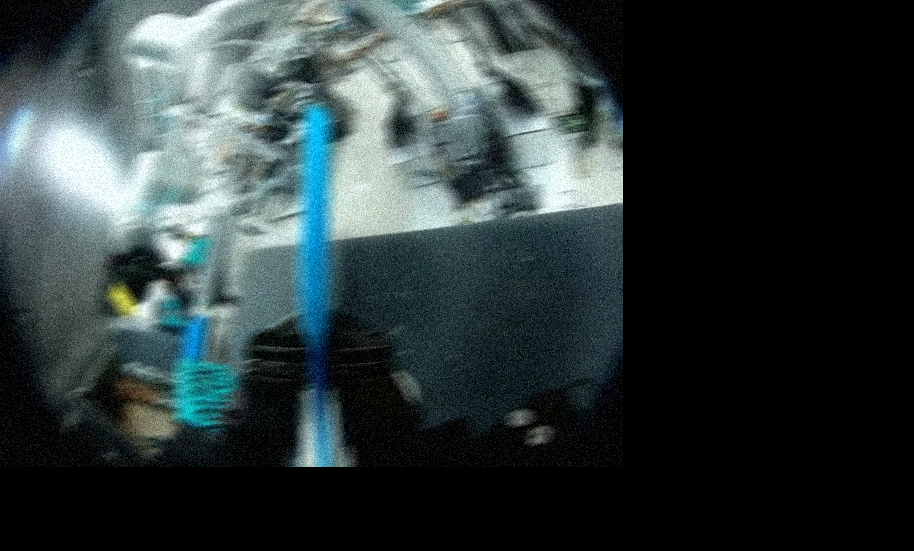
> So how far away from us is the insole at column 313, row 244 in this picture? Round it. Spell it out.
eight centimetres
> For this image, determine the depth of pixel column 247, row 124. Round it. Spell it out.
one hundred ninety-two centimetres
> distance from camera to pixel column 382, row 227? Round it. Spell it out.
one hundred seventeen centimetres
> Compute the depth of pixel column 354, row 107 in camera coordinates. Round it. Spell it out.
two hundred one centimetres
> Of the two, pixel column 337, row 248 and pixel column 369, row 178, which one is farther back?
pixel column 369, row 178
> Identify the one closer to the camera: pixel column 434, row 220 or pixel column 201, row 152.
pixel column 434, row 220
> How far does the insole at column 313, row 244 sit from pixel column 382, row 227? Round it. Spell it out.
one hundred sixteen centimetres
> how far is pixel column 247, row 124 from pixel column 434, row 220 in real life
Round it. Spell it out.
two hundred seven centimetres
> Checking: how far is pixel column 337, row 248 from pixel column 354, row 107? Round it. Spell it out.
two hundred thirty-four centimetres
